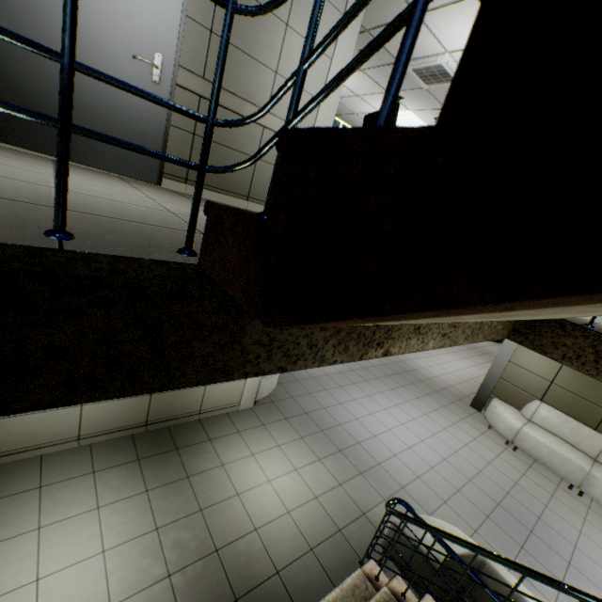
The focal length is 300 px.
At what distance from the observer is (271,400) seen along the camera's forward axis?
239 inches

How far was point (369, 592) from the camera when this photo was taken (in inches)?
126

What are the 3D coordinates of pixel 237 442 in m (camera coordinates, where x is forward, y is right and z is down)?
(4.81, -1.01, 2.26)

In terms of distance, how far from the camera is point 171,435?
4.59m

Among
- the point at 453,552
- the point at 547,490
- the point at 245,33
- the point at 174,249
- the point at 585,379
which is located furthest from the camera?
the point at 585,379

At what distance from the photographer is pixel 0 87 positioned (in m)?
2.30

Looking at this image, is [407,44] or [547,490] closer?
[407,44]

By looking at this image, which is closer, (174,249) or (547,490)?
(174,249)

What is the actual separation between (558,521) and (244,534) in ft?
17.9

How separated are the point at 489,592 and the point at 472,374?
29.3 feet

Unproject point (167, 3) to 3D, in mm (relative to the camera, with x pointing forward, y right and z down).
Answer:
(2457, -1086, -2430)

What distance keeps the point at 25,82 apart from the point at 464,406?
9.88 meters

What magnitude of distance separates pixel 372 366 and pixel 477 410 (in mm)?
2965

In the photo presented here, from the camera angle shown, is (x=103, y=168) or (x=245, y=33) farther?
(x=245, y=33)

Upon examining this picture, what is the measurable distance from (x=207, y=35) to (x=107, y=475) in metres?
5.14

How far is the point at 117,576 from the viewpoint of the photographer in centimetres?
288

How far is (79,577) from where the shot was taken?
2.80 meters

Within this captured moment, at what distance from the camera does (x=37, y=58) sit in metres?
2.32

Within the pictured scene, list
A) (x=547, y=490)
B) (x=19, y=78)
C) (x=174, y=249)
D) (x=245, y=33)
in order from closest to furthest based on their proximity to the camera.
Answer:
(x=174, y=249) → (x=19, y=78) → (x=245, y=33) → (x=547, y=490)

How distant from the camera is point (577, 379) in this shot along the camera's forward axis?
6.67 meters

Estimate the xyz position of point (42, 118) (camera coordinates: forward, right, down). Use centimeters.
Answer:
(63, -54, -38)

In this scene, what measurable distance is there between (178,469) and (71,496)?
1151 mm

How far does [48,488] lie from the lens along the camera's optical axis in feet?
11.2
